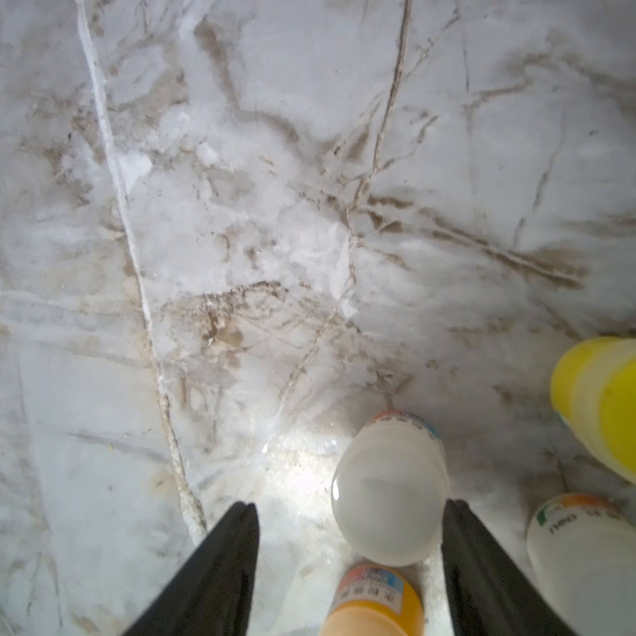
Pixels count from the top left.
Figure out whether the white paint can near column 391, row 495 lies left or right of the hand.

Right.

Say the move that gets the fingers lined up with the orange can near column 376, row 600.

Right by 0.8 centimetres, down by 4.1 centimetres.

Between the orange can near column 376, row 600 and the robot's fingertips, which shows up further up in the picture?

The robot's fingertips.

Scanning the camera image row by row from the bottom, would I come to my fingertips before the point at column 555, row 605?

No.

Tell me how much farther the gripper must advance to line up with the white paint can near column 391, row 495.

0.8 centimetres.

